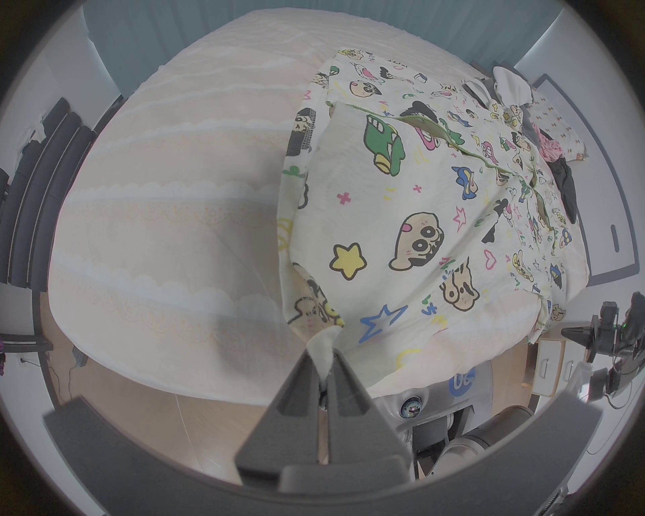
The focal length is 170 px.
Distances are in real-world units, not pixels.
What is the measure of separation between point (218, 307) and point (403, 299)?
12.1cm

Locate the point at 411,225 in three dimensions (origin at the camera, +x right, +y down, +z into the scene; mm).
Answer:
(66, -24, 119)

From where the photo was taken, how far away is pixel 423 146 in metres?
0.129

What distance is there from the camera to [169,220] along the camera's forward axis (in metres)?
0.104

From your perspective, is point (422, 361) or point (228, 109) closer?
point (422, 361)

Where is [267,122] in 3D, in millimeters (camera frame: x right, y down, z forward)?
(-51, -127, 134)

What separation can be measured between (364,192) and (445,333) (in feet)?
0.414

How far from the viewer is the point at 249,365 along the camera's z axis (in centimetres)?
9.6

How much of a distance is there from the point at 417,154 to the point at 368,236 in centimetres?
9.3

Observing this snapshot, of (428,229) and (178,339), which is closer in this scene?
(178,339)

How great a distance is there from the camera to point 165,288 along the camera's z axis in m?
0.094

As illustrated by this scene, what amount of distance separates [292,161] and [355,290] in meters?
0.099

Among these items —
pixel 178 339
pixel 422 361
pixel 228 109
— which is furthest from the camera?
pixel 228 109

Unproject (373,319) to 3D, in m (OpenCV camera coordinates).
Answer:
(0.032, 0.039, 0.105)

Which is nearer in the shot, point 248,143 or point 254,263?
point 254,263

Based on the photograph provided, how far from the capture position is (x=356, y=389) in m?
0.057

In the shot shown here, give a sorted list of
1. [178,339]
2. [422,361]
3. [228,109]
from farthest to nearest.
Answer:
[228,109] > [422,361] > [178,339]

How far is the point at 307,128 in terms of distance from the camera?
12.9 cm

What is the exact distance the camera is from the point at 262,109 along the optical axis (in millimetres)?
138

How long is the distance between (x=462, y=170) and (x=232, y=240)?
0.721 feet

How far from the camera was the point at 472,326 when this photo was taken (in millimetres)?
120

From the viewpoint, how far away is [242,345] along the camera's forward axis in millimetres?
96

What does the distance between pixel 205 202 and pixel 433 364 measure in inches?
8.66
